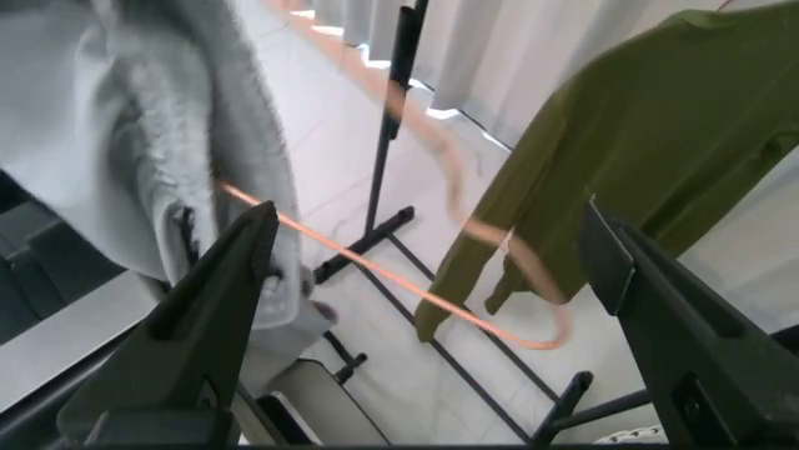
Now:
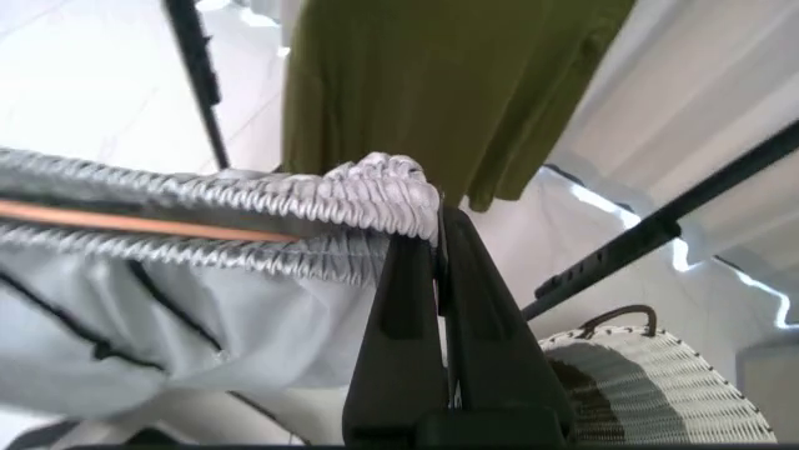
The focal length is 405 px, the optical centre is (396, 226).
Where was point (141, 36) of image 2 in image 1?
[319, 80]
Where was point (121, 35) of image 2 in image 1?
[305, 76]
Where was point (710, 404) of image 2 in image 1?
out of view
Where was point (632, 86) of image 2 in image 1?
[785, 202]
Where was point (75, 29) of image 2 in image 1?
[273, 67]
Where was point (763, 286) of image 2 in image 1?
out of view
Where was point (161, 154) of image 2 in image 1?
[314, 175]
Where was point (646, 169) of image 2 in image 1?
[786, 292]
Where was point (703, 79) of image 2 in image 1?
out of view
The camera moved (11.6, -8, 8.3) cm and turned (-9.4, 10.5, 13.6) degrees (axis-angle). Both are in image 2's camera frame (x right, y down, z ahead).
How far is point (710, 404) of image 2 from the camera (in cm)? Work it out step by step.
In image 1: out of view, so can't triangulate
Depth ≈ 75.1 cm
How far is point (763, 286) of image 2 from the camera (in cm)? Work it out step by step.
In image 1: out of view, so can't triangulate
Depth ≈ 141.6 cm
